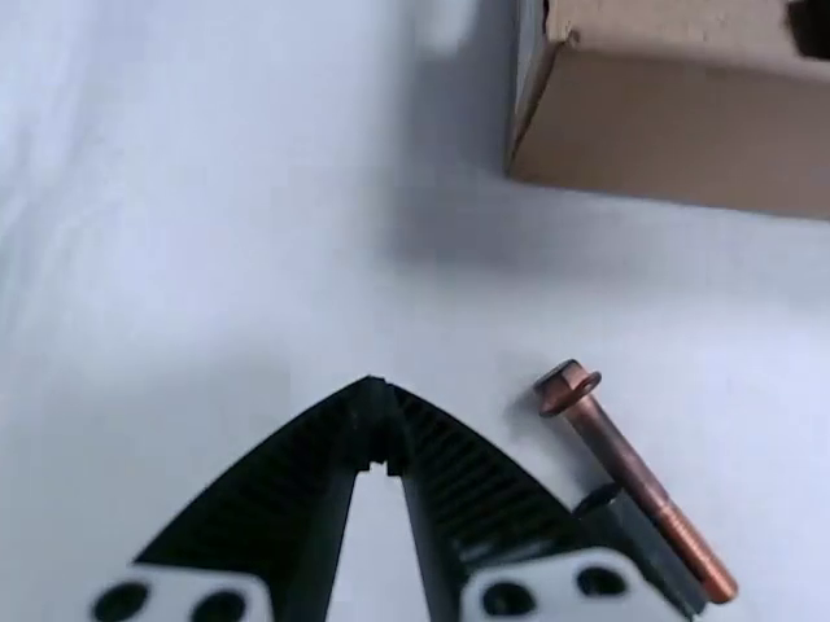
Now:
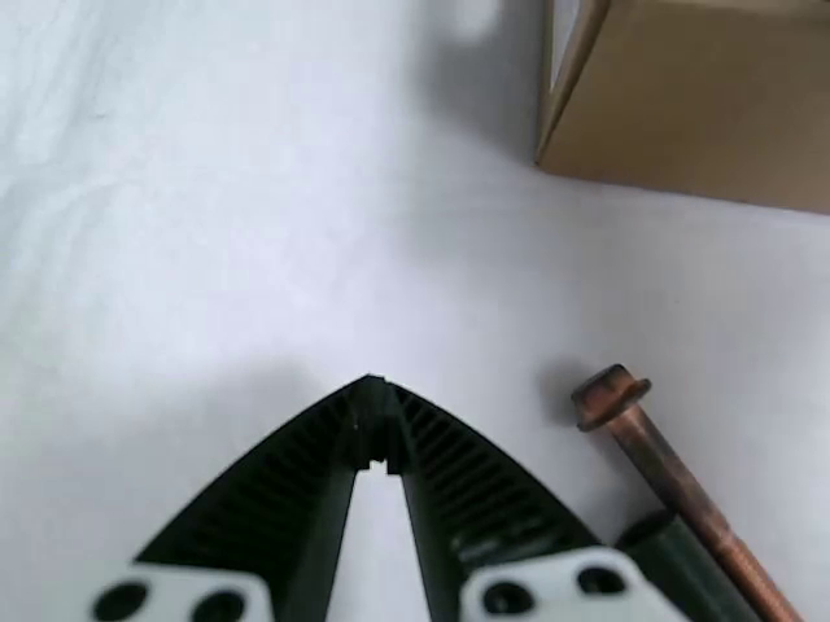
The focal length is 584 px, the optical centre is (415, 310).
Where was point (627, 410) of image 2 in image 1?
[581, 399]
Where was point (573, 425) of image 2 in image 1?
[535, 412]
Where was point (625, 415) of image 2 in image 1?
[580, 403]
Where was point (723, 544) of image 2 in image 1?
[662, 512]
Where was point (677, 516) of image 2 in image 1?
[623, 488]
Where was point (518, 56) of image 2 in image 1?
[487, 66]
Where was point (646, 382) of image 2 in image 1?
[597, 375]
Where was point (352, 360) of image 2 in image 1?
[340, 360]
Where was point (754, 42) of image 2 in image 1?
[686, 82]
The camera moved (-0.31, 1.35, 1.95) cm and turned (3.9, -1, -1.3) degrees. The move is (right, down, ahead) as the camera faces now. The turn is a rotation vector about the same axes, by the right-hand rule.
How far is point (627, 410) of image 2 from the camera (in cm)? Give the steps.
Same point in image 1: (581, 399)
Lens distortion: small
With the camera's turn undone = (581, 399) rotated by (-3.9, 1, 1.3) degrees = (592, 445)
Disparity in x = 592 − 627 = -35 px
Pixels from centre = 592 − 415 = 177 px
Depth = (focal length × move right − pixels from centre × move ahead) ÷ disparity = (584 × (-0.31) − 177 × 1.95) ÷ (-35) = (-181.04 − 345.15) ÷ (-35) = -526.19 ÷ (-35) = 15.0 cm
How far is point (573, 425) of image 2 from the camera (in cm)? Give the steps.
Same point in image 1: (535, 412)
Lens distortion: small
With the camera's turn undone = (535, 412) rotated by (-3.9, 1, 1.3) degrees = (545, 457)
Disparity in y = 457 − 425 = 32 px
Pixels from centre = 457 − 310 = 147 px
Depth = (focal length × move down − pixels from centre × move ahead) ÷ disparity = (584 × 1.35 − 147 × 1.95) ÷ 32 = (788.4 − 286.65) ÷ 32 = 501.75 ÷ 32 = 15.7 cm
